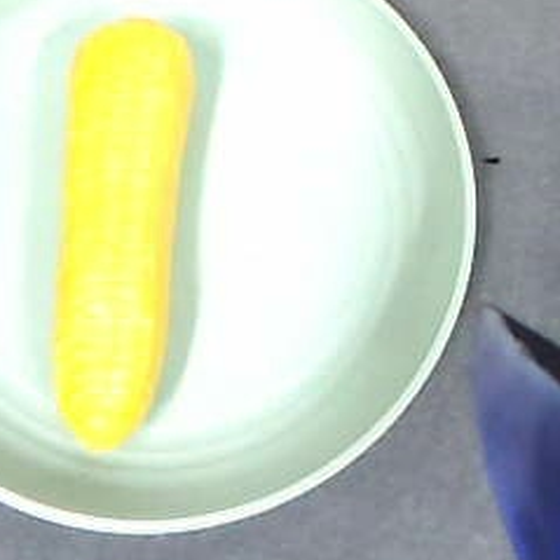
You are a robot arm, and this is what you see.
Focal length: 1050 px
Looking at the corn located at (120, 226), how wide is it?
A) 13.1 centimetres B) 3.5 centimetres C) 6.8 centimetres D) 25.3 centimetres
B) 3.5 centimetres
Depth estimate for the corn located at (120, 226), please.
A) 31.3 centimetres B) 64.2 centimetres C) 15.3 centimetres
A) 31.3 centimetres
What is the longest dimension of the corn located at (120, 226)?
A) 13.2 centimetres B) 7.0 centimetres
A) 13.2 centimetres
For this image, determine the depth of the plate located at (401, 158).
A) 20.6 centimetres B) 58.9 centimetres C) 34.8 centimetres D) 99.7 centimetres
C) 34.8 centimetres
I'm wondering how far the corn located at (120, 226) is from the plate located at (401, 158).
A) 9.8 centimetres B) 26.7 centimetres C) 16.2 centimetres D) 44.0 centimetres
A) 9.8 centimetres
